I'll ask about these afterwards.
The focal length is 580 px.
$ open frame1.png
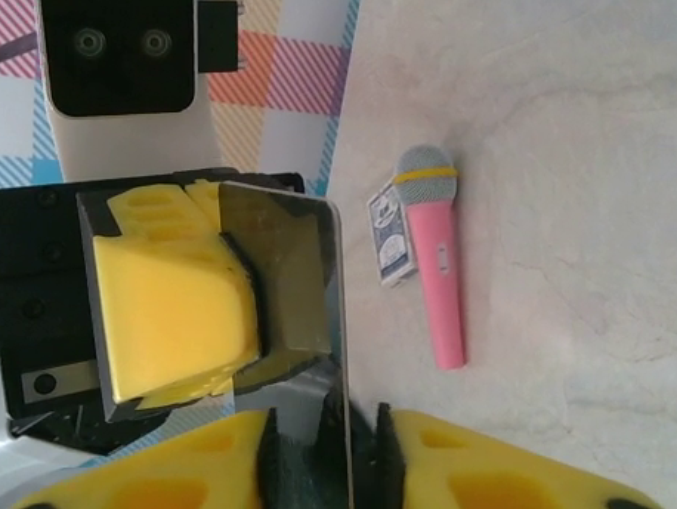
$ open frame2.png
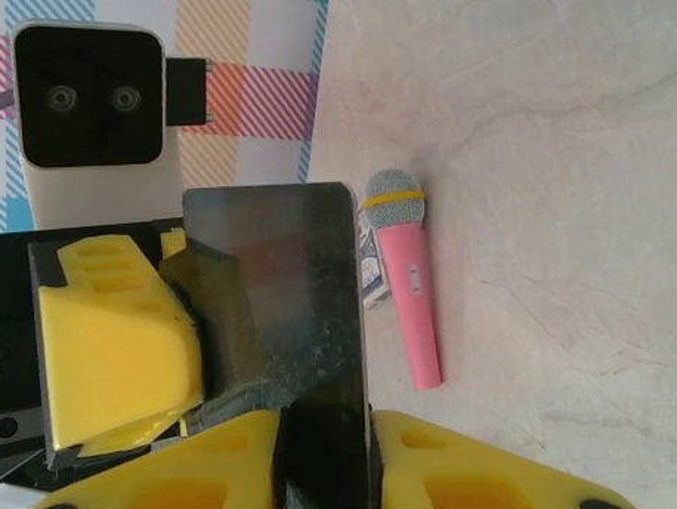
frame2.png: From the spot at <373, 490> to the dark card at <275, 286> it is 33 mm.
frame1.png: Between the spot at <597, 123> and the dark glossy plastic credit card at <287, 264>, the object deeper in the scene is the spot at <597, 123>.
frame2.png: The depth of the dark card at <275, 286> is 92 mm.
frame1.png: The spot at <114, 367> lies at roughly 115 mm from the camera.
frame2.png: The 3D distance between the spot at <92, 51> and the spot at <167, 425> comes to 109 mm.
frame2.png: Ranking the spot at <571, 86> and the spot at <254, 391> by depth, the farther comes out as the spot at <571, 86>.
